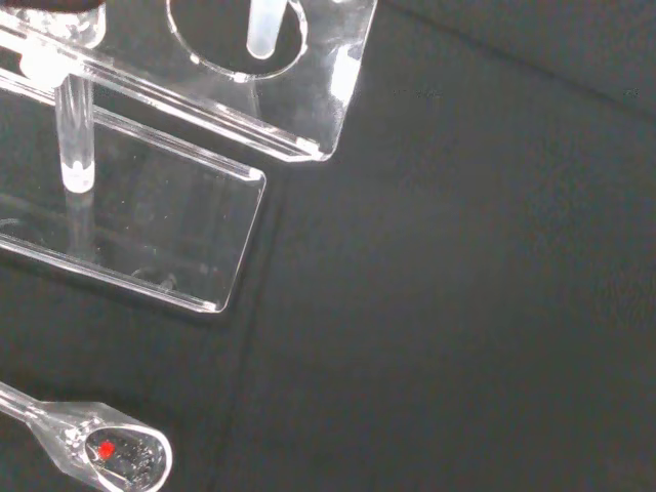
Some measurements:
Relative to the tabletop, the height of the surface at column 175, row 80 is 187mm.
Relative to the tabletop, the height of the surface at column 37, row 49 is 177mm.
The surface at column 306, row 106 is 187mm above the tabletop.
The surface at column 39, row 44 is 180mm above the tabletop.
